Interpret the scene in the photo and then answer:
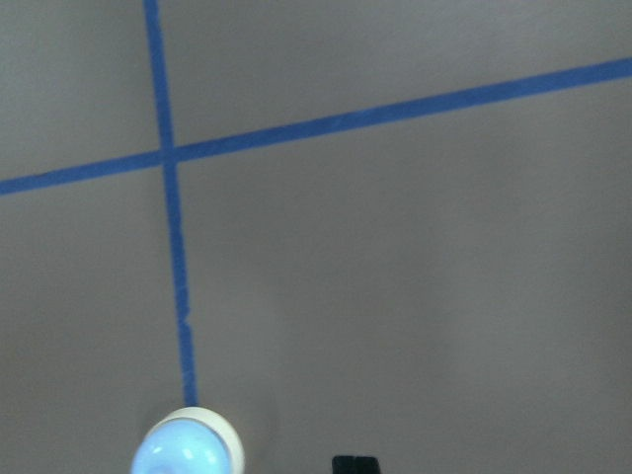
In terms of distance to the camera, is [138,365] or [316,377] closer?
[316,377]

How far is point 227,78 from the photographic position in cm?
28.2

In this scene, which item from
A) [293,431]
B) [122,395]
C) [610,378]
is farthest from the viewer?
[122,395]

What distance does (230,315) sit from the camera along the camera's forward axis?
0.931ft

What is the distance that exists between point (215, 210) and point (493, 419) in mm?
203

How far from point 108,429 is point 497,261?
26.9 cm

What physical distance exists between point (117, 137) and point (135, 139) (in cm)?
1.4

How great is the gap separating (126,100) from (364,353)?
0.22 metres

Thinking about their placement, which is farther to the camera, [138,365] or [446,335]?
[138,365]

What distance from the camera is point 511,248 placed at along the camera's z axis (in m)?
0.25

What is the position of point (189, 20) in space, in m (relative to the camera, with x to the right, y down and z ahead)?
(-0.080, -0.135, 0.286)

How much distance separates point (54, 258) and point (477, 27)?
0.30m

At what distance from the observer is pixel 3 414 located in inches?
12.47

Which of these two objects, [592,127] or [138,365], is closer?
[592,127]

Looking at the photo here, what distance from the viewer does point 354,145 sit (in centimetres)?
26.9

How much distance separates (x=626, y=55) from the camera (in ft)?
0.79

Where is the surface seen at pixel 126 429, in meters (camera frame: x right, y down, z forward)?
(-0.124, 0.127, 0.298)

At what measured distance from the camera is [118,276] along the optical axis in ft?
0.98

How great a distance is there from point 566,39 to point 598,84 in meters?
0.03

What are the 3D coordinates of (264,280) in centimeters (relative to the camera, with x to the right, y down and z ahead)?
(-3.2, 2.8, 28.0)

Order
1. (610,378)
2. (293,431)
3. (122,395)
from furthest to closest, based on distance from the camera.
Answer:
(122,395) → (293,431) → (610,378)

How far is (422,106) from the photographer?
0.26m

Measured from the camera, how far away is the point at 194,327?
0.29m
